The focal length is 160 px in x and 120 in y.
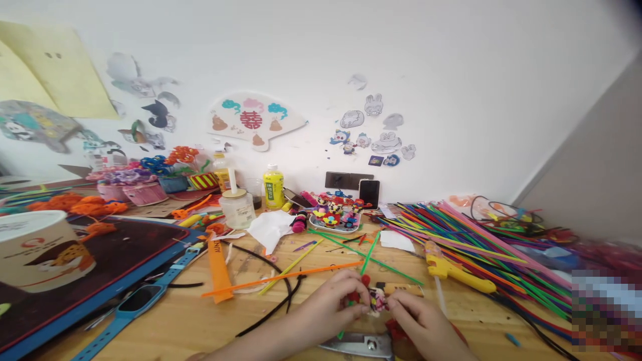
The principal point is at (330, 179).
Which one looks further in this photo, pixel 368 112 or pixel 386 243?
pixel 368 112

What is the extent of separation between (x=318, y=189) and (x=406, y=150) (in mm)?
351

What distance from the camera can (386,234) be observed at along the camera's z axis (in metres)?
0.44

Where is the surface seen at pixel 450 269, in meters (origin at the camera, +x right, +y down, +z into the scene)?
(0.242, 0.241, 0.323)

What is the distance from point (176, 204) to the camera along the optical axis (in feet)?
1.59

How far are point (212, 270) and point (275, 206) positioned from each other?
275mm

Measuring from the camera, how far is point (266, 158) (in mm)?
564

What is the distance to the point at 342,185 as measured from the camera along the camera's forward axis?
58.6 cm

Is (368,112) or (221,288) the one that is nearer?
(221,288)

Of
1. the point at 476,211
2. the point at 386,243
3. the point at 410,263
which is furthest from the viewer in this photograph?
the point at 476,211

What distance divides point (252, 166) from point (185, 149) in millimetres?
213

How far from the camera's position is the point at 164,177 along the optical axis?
56.5cm

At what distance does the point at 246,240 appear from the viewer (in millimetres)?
399

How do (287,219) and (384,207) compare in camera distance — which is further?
(384,207)

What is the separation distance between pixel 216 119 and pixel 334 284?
64.4 centimetres

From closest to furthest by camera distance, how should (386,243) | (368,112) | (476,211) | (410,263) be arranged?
1. (410,263)
2. (386,243)
3. (368,112)
4. (476,211)

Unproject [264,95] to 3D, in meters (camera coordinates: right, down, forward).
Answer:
(-0.191, -0.324, 0.464)

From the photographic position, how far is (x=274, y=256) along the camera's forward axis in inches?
14.02

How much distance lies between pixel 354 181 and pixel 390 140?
0.21 meters

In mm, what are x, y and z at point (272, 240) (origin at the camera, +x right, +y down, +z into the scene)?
(-139, 194, 386)

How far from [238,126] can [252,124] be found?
46mm

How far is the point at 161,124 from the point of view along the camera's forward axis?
527 millimetres

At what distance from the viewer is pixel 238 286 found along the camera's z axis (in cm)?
28.9
